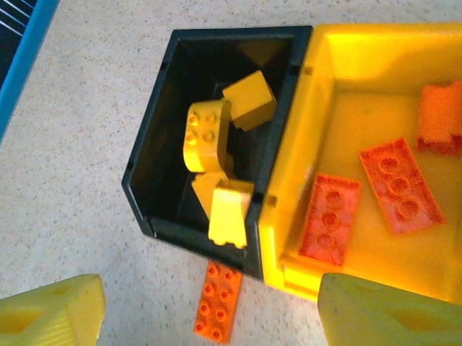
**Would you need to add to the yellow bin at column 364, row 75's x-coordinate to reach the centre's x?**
No.

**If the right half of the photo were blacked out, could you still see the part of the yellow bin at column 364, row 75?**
No.

